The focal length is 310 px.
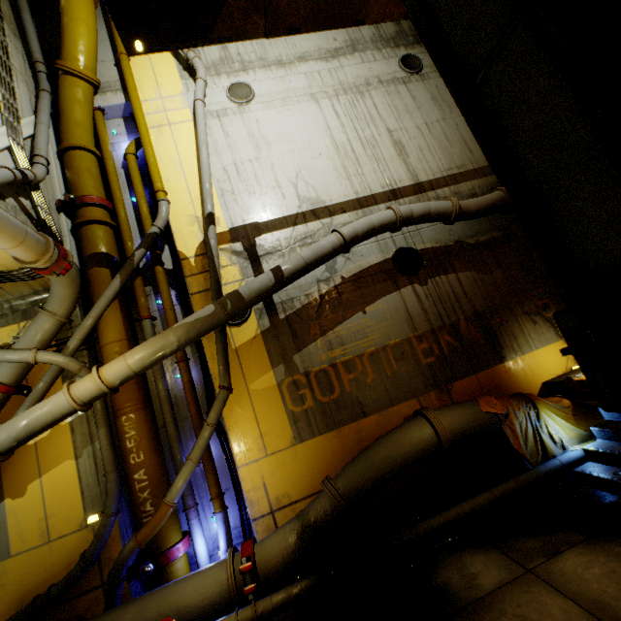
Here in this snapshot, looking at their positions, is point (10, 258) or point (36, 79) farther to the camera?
point (36, 79)

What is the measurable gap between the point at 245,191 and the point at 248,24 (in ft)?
13.2

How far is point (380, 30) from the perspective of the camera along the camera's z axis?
10461 millimetres

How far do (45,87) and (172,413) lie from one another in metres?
8.87

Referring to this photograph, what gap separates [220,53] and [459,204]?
8470mm

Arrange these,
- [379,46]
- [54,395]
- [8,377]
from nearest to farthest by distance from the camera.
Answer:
[54,395]
[8,377]
[379,46]

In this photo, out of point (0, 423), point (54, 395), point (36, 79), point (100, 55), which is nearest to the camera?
point (54, 395)

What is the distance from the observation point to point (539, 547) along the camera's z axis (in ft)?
14.0

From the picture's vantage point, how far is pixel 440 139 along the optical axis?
31.2 feet

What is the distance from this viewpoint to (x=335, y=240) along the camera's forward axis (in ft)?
22.5

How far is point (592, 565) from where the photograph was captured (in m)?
3.71

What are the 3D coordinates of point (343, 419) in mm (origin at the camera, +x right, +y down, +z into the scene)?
(740, 2486, 7070)

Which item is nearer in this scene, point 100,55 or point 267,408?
point 267,408

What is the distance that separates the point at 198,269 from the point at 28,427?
433 centimetres

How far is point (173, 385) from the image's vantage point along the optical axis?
7293 millimetres

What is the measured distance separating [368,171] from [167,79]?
641cm

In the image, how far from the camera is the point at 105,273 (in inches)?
280

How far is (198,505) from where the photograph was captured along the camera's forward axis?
6.45 meters

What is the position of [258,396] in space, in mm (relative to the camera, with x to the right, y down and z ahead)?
(-1172, 1938, 7008)

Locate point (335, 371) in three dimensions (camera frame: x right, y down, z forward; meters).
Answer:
(0.58, 1.43, 7.34)

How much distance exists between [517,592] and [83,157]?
1170cm

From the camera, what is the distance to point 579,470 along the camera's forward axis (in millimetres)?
5277

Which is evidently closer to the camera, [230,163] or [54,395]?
[54,395]
